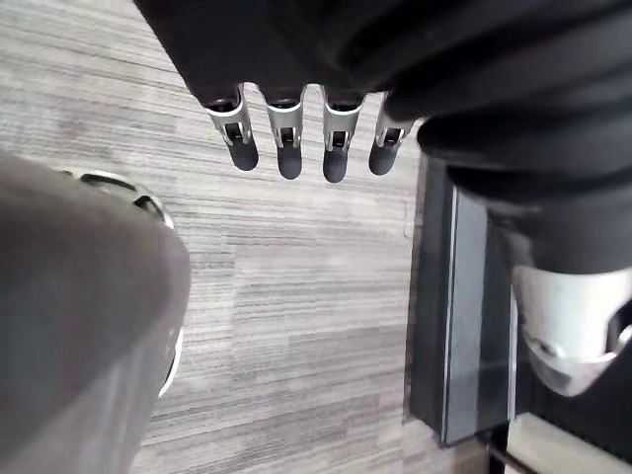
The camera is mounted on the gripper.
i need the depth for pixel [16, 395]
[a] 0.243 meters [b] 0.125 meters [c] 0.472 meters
b
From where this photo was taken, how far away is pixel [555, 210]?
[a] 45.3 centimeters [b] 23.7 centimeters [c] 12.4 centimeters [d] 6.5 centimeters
d
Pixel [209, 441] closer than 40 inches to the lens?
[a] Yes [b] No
a
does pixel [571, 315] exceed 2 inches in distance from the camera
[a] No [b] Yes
b
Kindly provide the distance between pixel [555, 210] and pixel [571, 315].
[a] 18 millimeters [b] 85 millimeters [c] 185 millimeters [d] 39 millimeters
d
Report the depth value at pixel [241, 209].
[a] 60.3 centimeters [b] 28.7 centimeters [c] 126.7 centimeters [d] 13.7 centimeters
a
